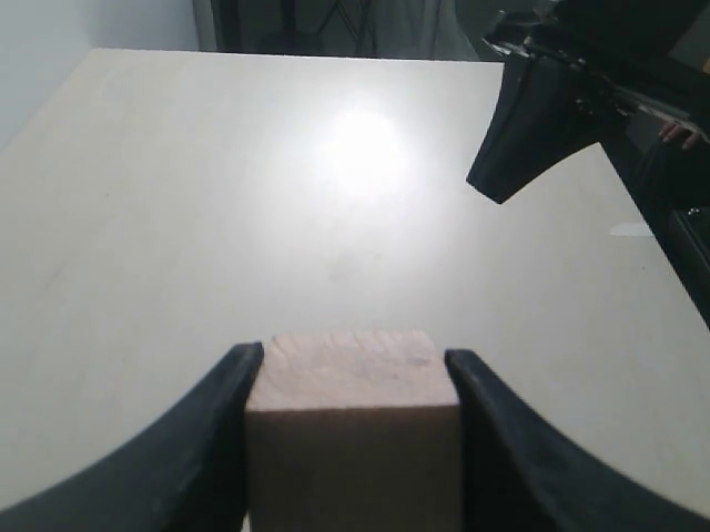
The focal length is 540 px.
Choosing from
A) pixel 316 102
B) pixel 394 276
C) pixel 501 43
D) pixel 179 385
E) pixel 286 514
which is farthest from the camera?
pixel 316 102

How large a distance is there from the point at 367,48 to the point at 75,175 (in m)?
2.053

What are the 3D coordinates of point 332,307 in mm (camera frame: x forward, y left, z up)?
(463, 17, -56)

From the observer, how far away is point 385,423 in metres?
0.084

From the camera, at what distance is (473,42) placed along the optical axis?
2.146 meters

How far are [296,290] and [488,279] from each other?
0.172 metres

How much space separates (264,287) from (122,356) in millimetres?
124

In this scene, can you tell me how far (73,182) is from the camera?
22.96 inches

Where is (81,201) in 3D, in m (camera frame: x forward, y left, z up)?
(0.560, 0.276, 0.041)

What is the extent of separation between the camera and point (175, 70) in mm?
784

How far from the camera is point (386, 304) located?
0.466 m

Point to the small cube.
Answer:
[352, 426]

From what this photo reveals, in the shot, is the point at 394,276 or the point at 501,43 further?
the point at 394,276

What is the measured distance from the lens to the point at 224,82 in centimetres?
76.2

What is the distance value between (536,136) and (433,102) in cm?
47.4

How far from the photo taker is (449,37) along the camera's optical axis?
2.142 meters

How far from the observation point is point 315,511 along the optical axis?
0.202 feet

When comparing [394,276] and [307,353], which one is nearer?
[307,353]
